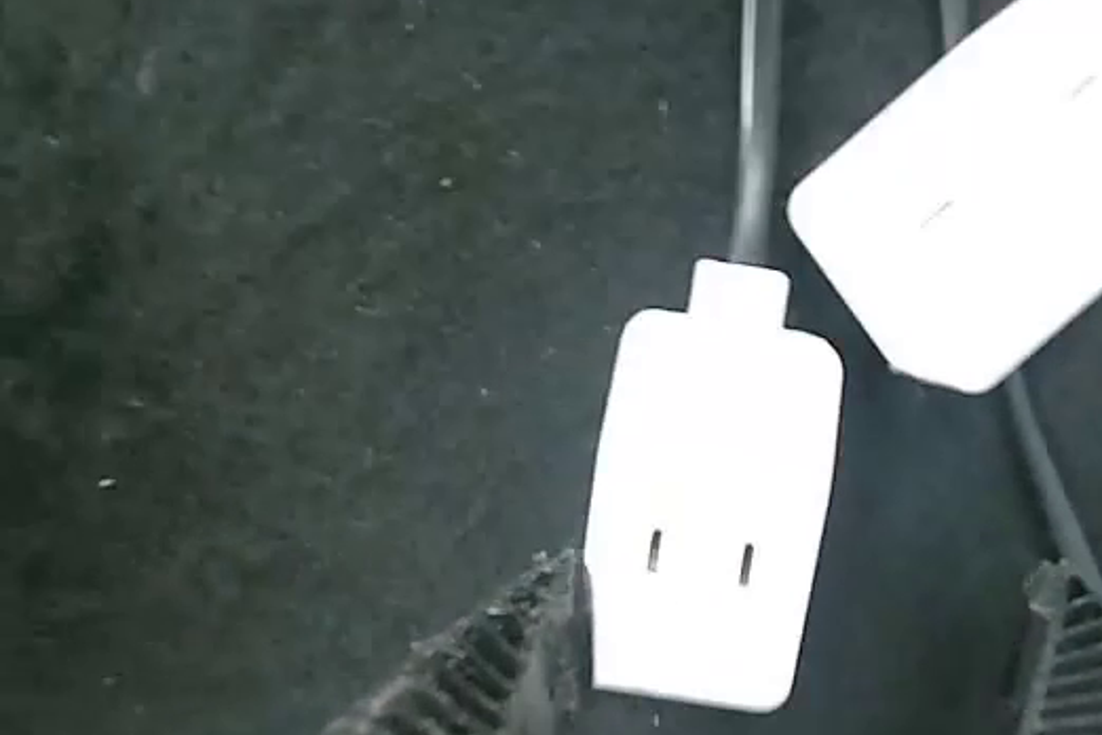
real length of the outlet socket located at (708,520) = 0.057 meters.
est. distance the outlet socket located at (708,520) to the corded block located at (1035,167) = 0.056 meters.
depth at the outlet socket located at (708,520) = 0.121 meters.
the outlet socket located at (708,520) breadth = 0.030 meters.
